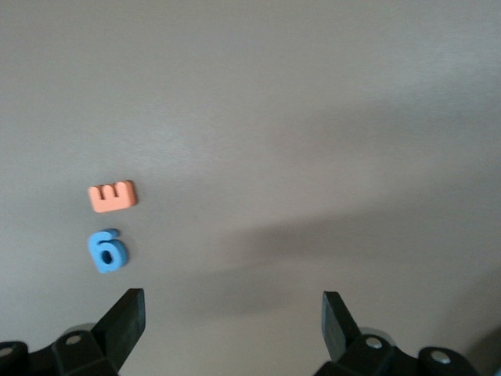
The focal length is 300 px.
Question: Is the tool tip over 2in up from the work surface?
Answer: Yes

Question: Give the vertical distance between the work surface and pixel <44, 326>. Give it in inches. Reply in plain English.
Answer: Pixel <44, 326> is 0.0in above the work surface.

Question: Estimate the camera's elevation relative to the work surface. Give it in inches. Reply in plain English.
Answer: The lens's height over the work surface is 8.4in.

